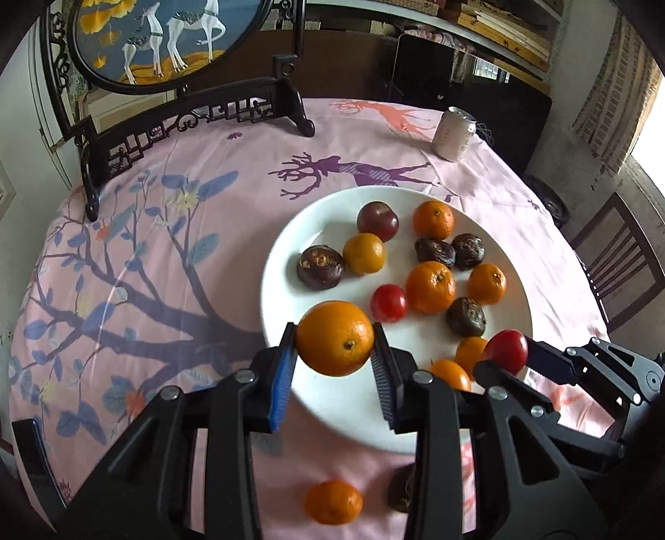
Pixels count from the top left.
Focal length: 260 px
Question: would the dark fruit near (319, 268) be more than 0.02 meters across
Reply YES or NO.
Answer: YES

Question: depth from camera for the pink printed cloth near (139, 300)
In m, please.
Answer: ~0.196 meters

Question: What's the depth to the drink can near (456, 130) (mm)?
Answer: ~349 millimeters

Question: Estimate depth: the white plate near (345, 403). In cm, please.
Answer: ~16.0 centimeters

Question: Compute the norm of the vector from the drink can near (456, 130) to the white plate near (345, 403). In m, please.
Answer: ~0.422 meters

